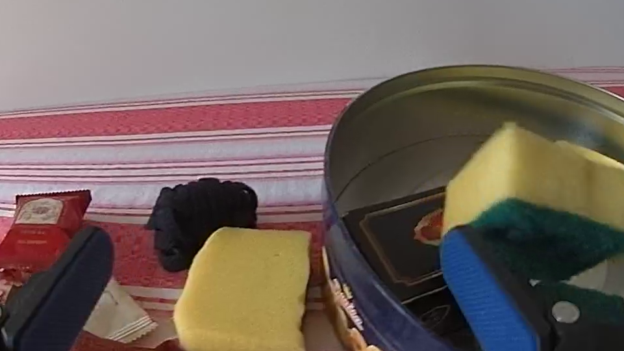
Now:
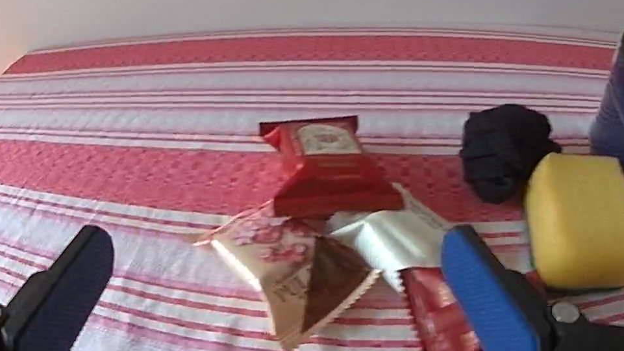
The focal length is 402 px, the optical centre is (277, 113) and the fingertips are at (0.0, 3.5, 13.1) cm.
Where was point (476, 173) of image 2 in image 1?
[156, 243]
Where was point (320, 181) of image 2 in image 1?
[18, 244]
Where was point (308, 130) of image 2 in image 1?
[34, 203]
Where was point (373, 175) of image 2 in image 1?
[58, 242]
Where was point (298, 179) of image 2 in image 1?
[5, 241]
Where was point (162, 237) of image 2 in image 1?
out of view
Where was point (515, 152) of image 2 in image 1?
[176, 226]
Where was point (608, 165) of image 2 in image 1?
[289, 241]
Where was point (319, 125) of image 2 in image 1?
[48, 199]
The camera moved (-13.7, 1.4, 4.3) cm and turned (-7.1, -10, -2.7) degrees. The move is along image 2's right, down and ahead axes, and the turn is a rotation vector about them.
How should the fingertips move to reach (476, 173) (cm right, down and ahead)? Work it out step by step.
In image 1: (156, 243)
Lens distortion: too large to triangulate
Depth by eye: about 19.0 cm
Right of the camera: about 10.4 cm
Down from the camera: about 3.1 cm
Offset = (right, down, depth) - fingertips = (10.4, 3.1, 19.0) - (0.0, 3.5, 13.1) = (10.4, -0.4, 5.9) cm
Between the fingers? no
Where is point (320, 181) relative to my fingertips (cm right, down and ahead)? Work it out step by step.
In image 1: (18, 244)
Lens distortion: too large to triangulate
Depth by eye: about 17.3 cm
Right of the camera = (x - centre x) * depth / focal length = (320 - 277) * 17.3 / 402 = 1.9 cm
Down from the camera = (y - centre y) * depth / focal length = (181 - 113) * 17.3 / 402 = 2.9 cm
Offset = (right, down, depth) - fingertips = (1.9, 2.9, 17.3) - (0.0, 3.5, 13.1) = (1.9, -0.6, 4.2) cm
Between the fingers? no
